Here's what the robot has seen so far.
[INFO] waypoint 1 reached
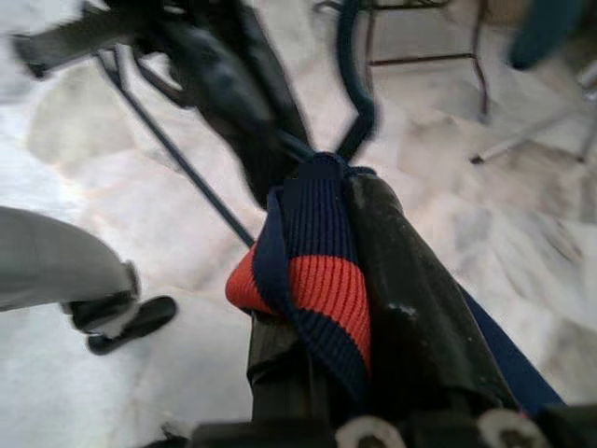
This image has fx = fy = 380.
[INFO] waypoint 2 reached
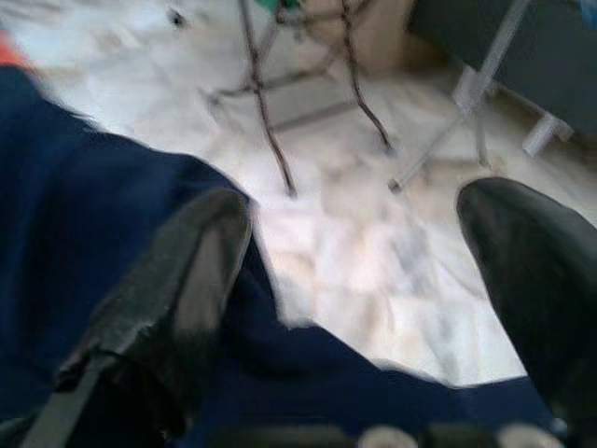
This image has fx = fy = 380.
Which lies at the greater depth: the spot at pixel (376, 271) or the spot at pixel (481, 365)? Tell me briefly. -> The spot at pixel (376, 271), by depth.
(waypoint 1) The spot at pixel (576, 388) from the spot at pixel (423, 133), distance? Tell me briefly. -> Approximately 802 millimeters.
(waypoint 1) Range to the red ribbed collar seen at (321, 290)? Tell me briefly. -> Approximately 60 millimeters.
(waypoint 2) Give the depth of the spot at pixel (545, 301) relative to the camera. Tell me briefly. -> Depth: 70 millimeters.
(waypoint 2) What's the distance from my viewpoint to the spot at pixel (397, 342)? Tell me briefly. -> Close to 937 millimeters.
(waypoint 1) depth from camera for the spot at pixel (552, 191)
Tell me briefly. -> 1202 millimeters, roughly.
